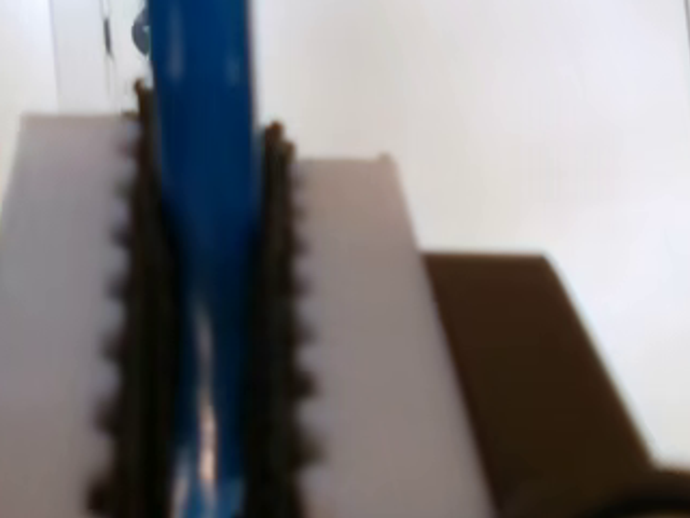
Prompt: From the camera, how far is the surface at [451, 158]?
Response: 1.71 m

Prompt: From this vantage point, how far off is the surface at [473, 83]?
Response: 1.70 m

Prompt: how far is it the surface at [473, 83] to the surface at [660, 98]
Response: 0.23 m

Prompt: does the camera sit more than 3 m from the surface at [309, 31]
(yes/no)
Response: No

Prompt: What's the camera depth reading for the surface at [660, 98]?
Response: 1.69 m

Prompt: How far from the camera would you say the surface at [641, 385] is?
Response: 1.71 m

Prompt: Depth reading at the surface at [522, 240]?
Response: 1.71 m

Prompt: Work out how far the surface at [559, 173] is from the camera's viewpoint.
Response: 1.70 m

